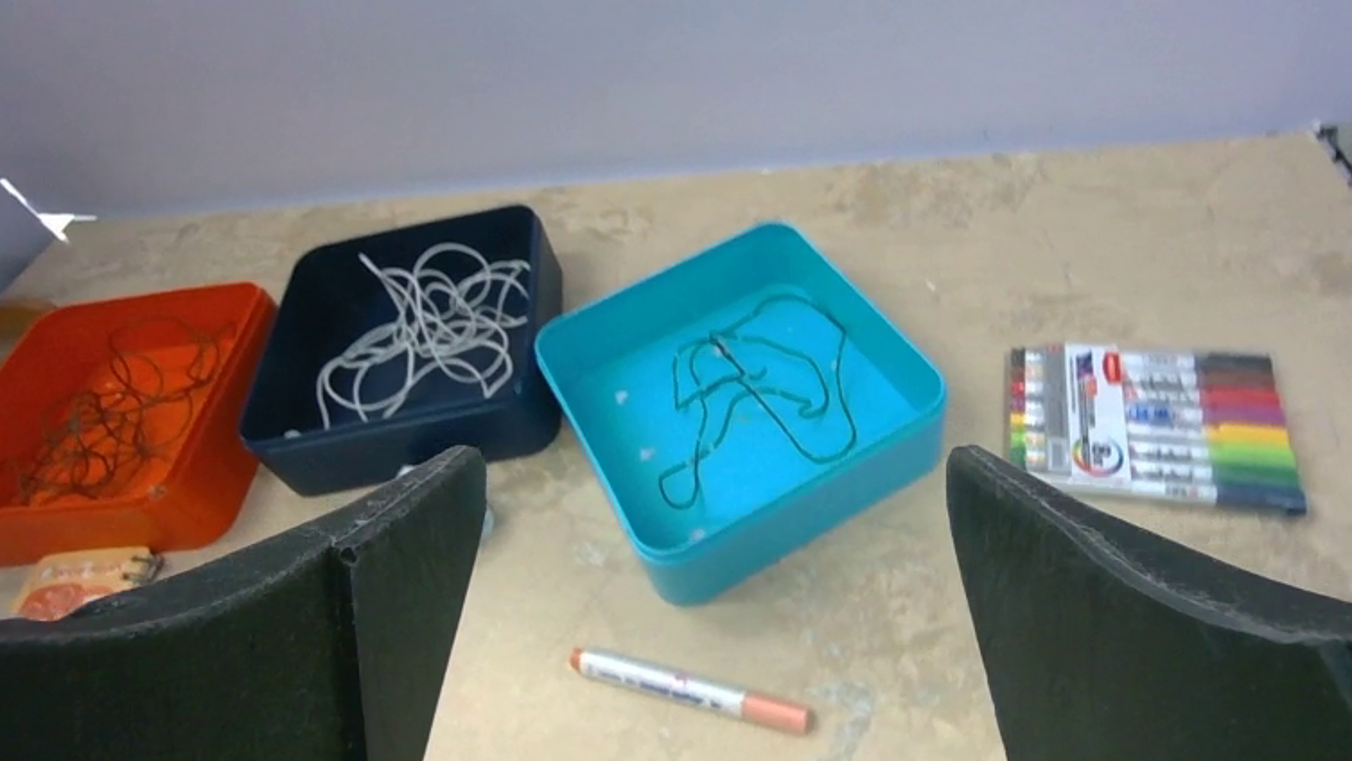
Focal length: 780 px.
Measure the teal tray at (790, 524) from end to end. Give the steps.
Physical size ≈ 19.5 cm
Opposite edges: (598, 478), (892, 323)
Apparent size = √((892 - 598)² + (478 - 323)²) = 332 px
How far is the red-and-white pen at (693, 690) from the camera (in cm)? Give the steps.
Physical size ≈ 12.4 cm
Opposite edges: (572, 656), (812, 724)
Apparent size = √((812 - 572)² + (724 - 656)²) = 249 px
Depth = focal length · physical size / apparent size = 780 · 12.4 / 249 = 38.8 cm
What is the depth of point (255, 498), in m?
0.505
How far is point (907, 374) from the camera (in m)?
0.448
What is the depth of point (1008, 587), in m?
0.119
